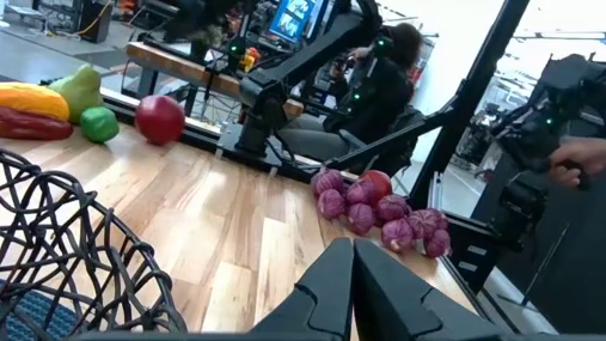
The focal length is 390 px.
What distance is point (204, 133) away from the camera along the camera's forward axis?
2.575 feet

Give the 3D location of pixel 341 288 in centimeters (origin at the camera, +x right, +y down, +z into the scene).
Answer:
(0.7, 2.3, 7.2)

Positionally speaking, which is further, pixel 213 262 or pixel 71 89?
pixel 71 89

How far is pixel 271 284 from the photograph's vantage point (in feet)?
1.383

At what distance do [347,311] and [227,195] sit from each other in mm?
543

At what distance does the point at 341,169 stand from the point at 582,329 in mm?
2199

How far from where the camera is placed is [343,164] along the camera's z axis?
76.5 centimetres

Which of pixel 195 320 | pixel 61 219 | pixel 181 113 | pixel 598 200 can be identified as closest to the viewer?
pixel 195 320

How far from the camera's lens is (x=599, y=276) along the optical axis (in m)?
2.051

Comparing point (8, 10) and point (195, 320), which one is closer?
point (195, 320)

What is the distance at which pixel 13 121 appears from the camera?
0.519 m

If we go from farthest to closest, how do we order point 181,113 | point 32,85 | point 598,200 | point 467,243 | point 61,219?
point 598,200 → point 467,243 → point 181,113 → point 32,85 → point 61,219

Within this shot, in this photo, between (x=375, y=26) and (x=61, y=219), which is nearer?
(x=61, y=219)

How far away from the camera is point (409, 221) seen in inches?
24.27

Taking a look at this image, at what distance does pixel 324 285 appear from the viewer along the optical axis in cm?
7.4

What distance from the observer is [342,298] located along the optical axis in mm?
68

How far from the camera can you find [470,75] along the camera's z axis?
0.728 metres

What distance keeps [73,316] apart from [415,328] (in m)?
0.299

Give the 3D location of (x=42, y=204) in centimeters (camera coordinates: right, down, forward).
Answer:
(-17.5, 2.3, 26.6)

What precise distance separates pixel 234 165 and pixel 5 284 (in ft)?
1.617

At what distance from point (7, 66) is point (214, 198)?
3717mm

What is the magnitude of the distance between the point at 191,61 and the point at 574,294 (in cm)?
247.5

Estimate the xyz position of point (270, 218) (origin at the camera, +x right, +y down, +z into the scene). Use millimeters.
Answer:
(-47, 71, 573)
